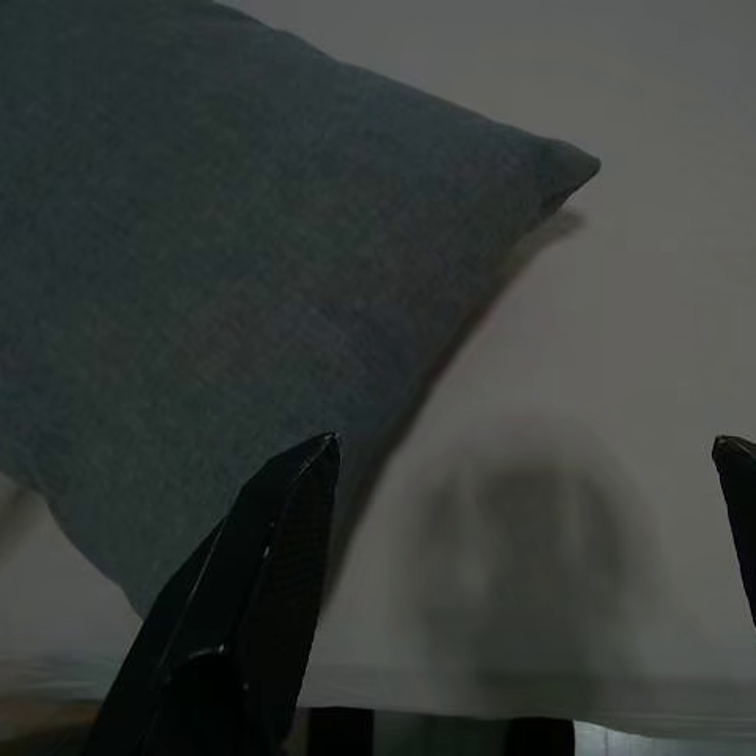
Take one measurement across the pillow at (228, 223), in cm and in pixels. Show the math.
True size ≈ 22.8 cm
Edges: (93, 561), (302, 41)
Size in the image = √((302 − 93)² + (561 − 41)²) = 560 px
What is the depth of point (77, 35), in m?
0.287
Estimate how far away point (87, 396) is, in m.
0.227
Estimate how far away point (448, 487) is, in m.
0.308
